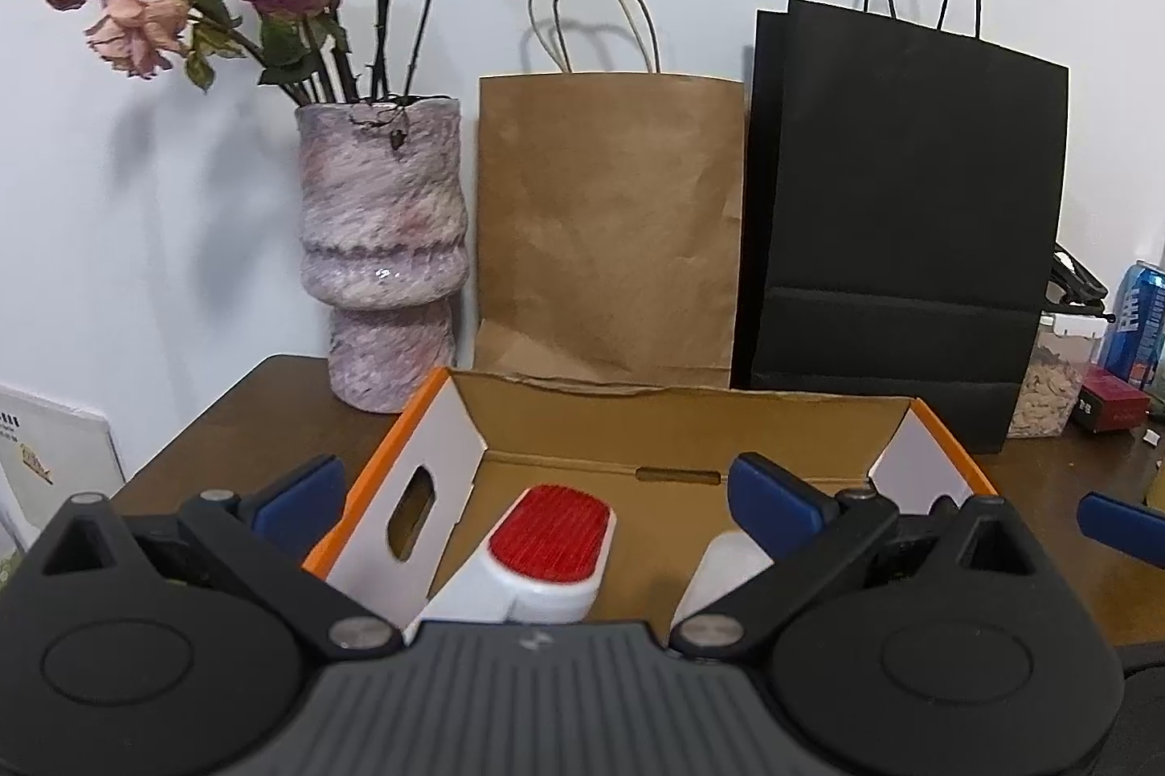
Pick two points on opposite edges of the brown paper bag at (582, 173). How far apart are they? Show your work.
Actual span: about 20.4 cm
Opposite edges: (478, 168), (741, 181)
Span in pixels = sqrt((741 - 478)^2 + (181 - 168)^2) = 263 px
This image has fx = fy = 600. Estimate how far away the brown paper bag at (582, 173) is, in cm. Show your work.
Depth = focal length * actual span / span in pixels = 600 * 20.4 / 263 = 46.5 cm
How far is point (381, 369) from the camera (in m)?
0.450
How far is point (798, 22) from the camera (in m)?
0.338
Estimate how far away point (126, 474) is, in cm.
71.0
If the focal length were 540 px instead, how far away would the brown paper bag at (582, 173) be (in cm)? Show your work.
Depth = focal length * actual span / span in pixels = 540 * 20.4 / 263 = 41.9 cm
